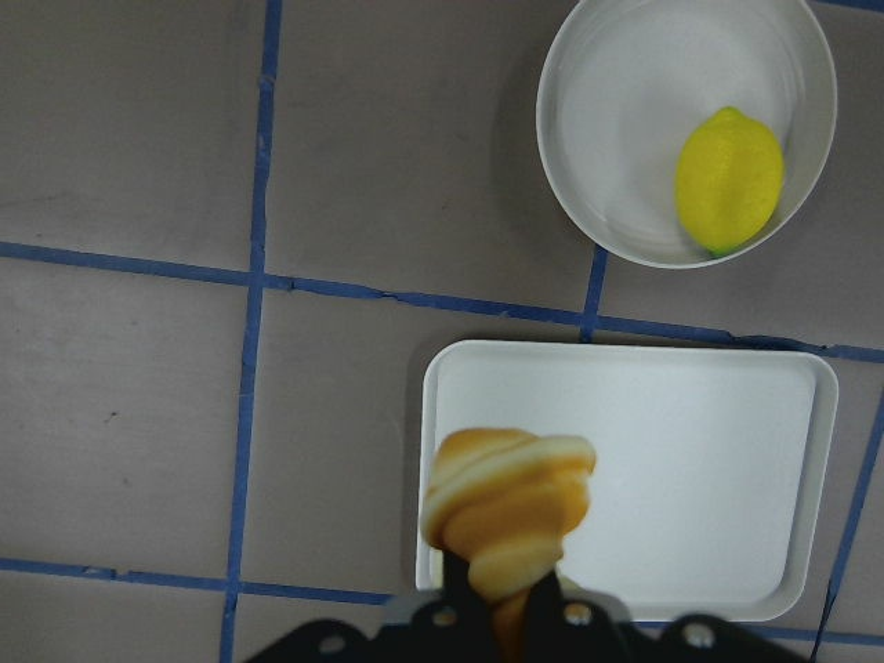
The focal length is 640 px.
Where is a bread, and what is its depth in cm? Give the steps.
Location: (507, 491)
Opposite edges: (426, 493), (561, 556)
Span in pixels = sqrt((561 - 426)^2 + (556 - 493)^2) = 149 px
Physical span ≈ 3.0 cm
Distance from the camera = focal length * physical span / span in pixels = 640 * 3.0 / 149 = 12.9 cm
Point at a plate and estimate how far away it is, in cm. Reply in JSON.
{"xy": [710, 441], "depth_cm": 48.2}
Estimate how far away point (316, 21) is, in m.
0.414
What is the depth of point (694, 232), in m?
0.416
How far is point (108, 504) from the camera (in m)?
0.474
